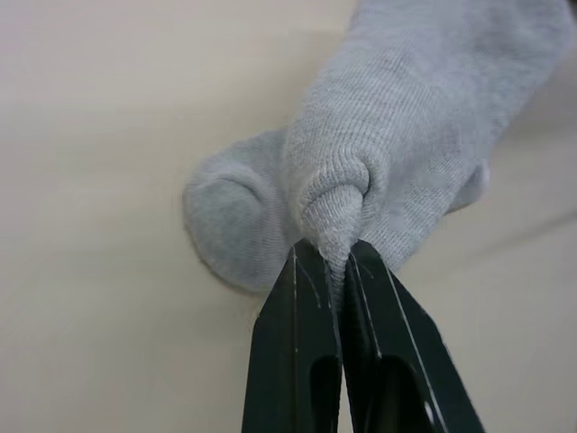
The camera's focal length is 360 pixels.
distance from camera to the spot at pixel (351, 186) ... 8.3cm
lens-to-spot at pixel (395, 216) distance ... 11.0cm
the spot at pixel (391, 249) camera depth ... 11.0cm
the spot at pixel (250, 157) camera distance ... 17.0cm
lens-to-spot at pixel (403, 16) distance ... 12.9cm
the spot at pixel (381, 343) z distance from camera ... 6.0cm
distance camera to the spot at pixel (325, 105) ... 9.8cm
